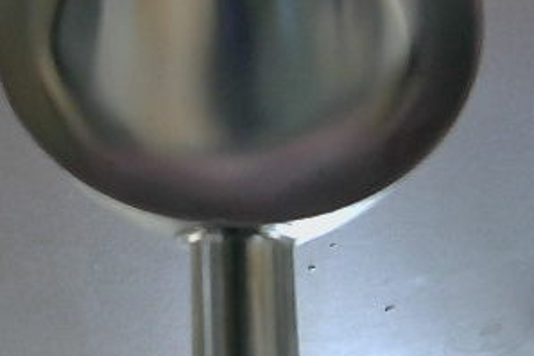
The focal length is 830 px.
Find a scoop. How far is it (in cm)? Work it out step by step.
Position in the image: (233, 11)
Edges: (19, 114), (458, 111)
Span in the image = sqrt((458 - 19)^2 + (114 - 111)^2) = 439 px
Actual span ≈ 6.9 cm
Depth = focal length * actual span / span in the image = 830 * 6.9 / 439 = 13.0 cm
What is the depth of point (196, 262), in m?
0.116
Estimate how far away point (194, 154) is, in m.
0.119
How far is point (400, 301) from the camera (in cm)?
51.9
